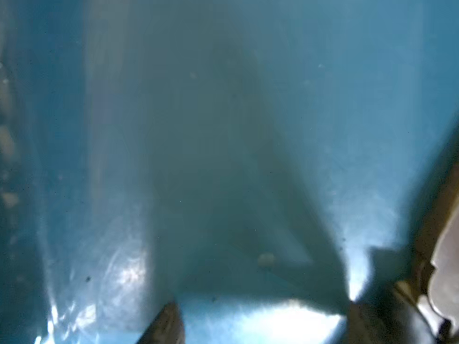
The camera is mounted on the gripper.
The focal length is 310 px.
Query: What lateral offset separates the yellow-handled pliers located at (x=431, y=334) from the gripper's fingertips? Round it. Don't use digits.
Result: Right by five centimetres
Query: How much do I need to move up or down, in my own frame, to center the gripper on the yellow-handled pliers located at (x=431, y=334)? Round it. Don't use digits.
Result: Down by one centimetre
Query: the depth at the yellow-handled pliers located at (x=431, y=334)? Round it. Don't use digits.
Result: Ten centimetres
